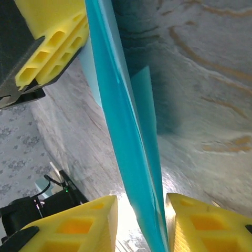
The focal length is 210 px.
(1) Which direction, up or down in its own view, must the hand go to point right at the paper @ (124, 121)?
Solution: up
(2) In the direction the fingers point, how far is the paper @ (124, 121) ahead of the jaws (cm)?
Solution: approx. 1.5cm
